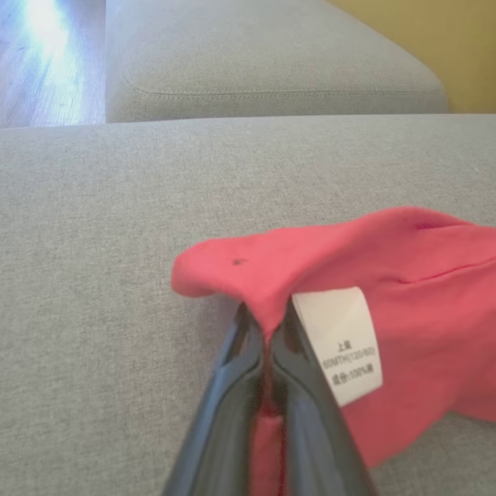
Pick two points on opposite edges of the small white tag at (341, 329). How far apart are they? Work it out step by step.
Actual span: about 3.1 cm
Edges: (325, 291), (368, 392)
Span in pixels = sqrt((368 - 325)^2 + (392 - 291)^2) = 110 px
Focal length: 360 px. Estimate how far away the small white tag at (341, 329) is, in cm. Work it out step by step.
Distance from the camera = focal length * actual span / span in pixels = 360 * 3.1 / 110 = 10.1 cm
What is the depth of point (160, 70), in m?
0.495
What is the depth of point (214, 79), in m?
0.497
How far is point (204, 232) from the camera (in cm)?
22.4
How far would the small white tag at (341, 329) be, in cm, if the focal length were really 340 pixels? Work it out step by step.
Distance from the camera = focal length * actual span / span in pixels = 340 * 3.1 / 110 = 9.6 cm
